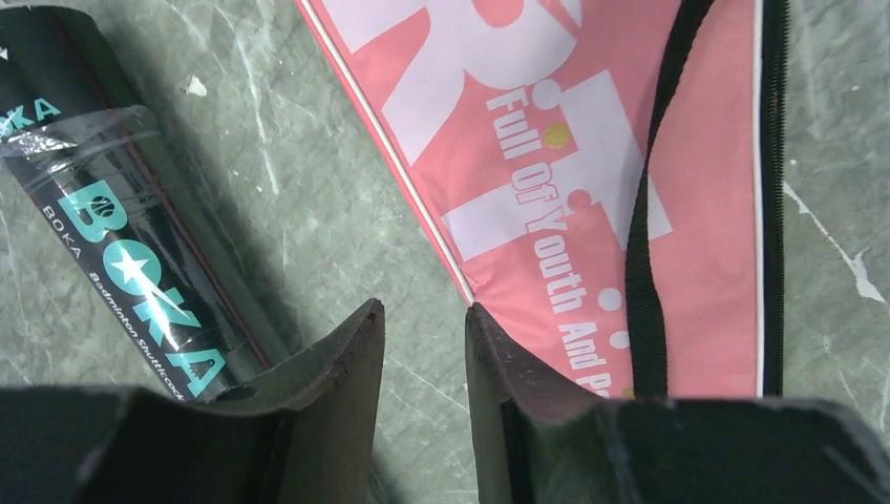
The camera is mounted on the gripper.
- If you were moving the black strap at x=643, y=305 instead, would you move it right or left, as the camera sees it, to put it dead centre?
= left
- Should someone behind the camera, looking the same way, grab the black strap at x=643, y=305 with their right or left hand if they want to reach across their body?
= left
